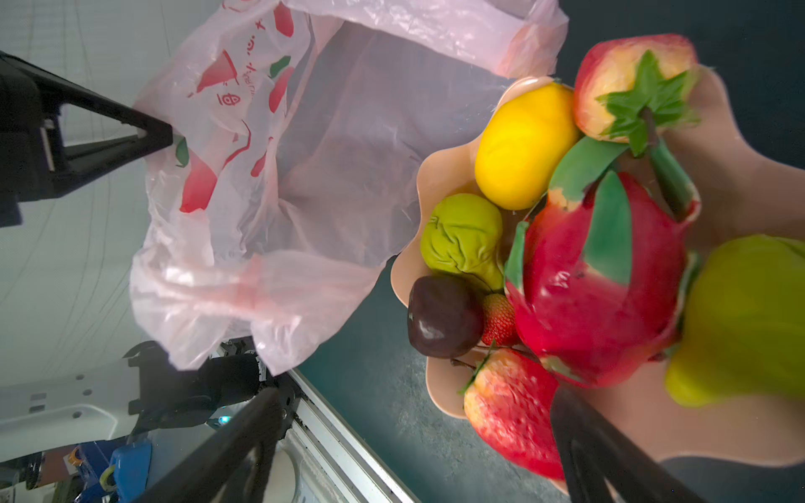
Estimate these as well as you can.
Question: Is the dark purple round fruit at (x=445, y=308)'s width under 4 cm?
Answer: nope

Question: Is the yellow fruit at (x=532, y=133)'s width under 3 cm?
Answer: nope

Question: Which object lies further away from the lens, the green fruit at (x=742, y=348) or the dark purple round fruit at (x=445, y=308)?
Answer: the dark purple round fruit

Question: Give the depth of the red strawberry at (x=499, y=311) relative to the camera. (Unit: centimetres)
Answer: 21.7 cm

